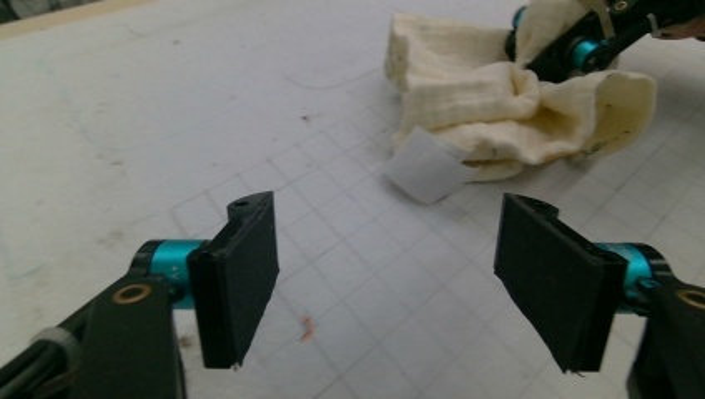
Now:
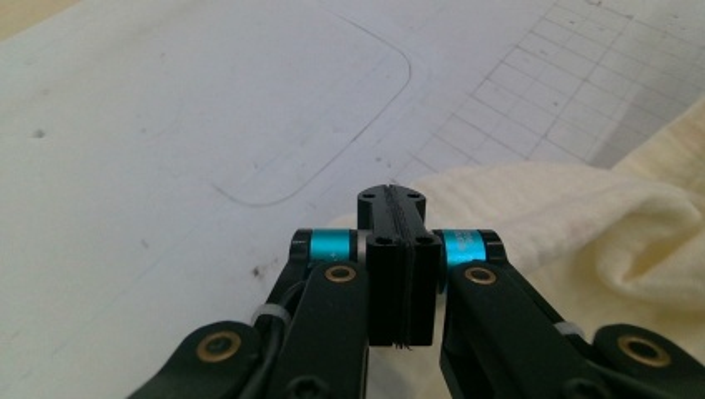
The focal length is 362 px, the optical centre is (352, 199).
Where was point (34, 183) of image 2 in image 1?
[168, 62]
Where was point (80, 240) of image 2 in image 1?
[192, 90]
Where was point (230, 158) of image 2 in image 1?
[298, 65]
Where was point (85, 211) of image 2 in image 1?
[197, 78]
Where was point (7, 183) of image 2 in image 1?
[152, 61]
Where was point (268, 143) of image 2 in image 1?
[326, 60]
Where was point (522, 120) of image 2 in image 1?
hidden
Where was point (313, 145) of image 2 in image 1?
[357, 64]
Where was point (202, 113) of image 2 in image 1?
[283, 42]
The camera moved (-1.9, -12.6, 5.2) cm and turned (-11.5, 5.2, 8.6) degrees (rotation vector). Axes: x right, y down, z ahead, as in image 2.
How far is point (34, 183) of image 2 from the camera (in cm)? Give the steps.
Same point in image 1: (168, 62)
Lens distortion: small
Corrected for the turn = (168, 62) rotated by (11.5, -5.2, -8.6) degrees = (75, -2)
Parallax in y = -2 − 183 = -185 px
Pixels from centre = -2 − 199 = -201 px
Depth = (focal length × move down − pixels from centre × move ahead) / parallax = (362 × (-12.6) − (-201) × 5.2) / (-185) = (-4561.2 − (-1045.2)) / (-185) = -3516 / (-185) = 19.0 cm
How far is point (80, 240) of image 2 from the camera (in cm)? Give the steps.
Same point in image 1: (192, 90)
Lens distortion: small
Corrected for the turn = (192, 90) rotated by (11.5, -5.2, -8.6) degrees = (113, 29)
Parallax in y = 29 − 240 = -211 px
Pixels from centre = 29 − 199 = -170 px
Depth = (focal length × move down − pixels from centre × move ahead) / parallax = (362 × (-12.6) − (-170) × 5.2) / (-211) = (-4561.2 − (-884)) / (-211) = -3677.2 / (-211) = 17.4 cm
